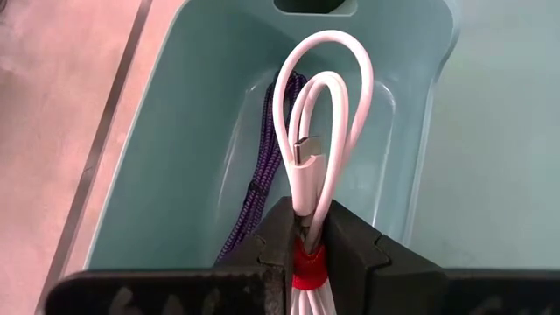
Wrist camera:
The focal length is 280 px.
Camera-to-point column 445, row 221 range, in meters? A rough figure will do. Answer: 0.16 meters
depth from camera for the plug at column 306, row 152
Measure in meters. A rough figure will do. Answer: 0.10 meters
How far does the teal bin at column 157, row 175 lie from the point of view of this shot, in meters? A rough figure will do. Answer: 0.17 meters
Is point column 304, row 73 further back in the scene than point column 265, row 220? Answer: yes
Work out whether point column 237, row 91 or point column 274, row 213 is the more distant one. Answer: point column 237, row 91
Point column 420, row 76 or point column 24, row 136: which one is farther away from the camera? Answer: point column 24, row 136
